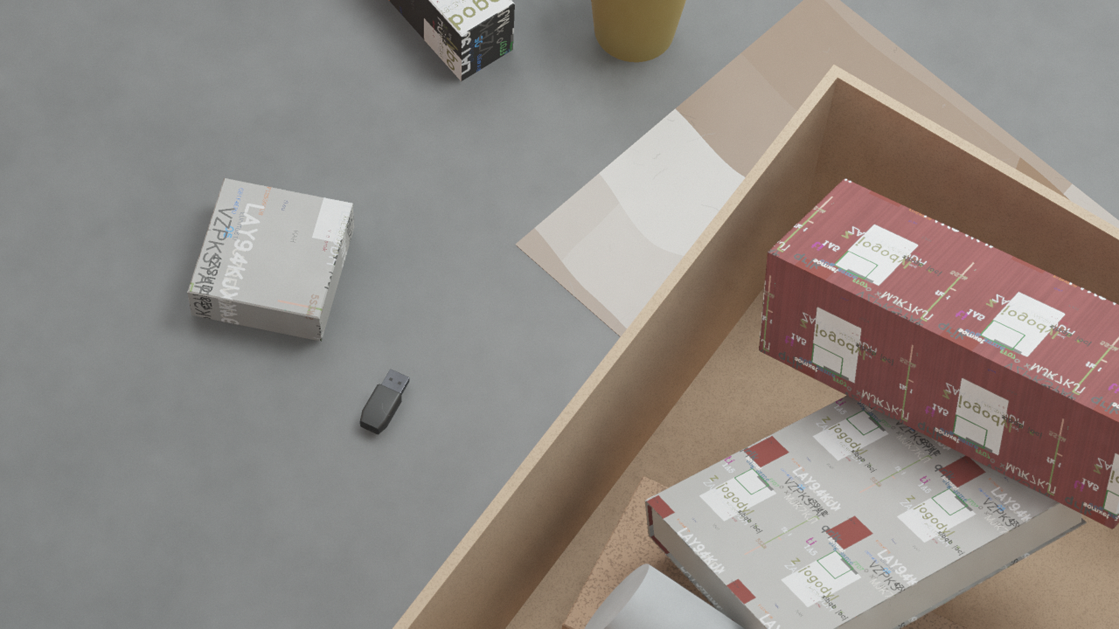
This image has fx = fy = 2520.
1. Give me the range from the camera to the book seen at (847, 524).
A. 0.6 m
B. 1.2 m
B.
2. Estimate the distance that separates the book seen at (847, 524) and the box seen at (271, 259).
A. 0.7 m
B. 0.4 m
B.
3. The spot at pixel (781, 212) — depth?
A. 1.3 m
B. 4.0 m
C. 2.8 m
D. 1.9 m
A.
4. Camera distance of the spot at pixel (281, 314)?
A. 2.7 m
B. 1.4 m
B.
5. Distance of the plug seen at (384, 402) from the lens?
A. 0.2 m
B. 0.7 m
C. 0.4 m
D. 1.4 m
D.
